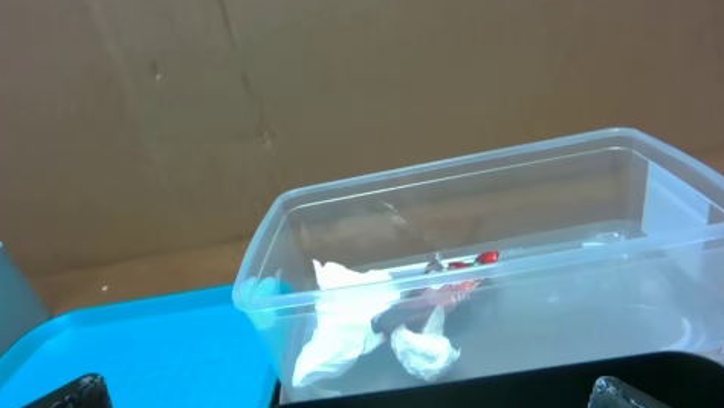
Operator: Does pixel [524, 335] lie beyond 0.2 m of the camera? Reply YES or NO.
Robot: YES
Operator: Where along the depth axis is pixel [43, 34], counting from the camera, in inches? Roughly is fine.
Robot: 22 in or so.
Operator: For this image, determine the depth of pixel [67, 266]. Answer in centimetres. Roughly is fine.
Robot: Around 69 cm.
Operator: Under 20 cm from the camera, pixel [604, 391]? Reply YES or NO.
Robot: YES
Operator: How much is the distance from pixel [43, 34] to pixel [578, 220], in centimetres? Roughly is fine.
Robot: About 61 cm apart.
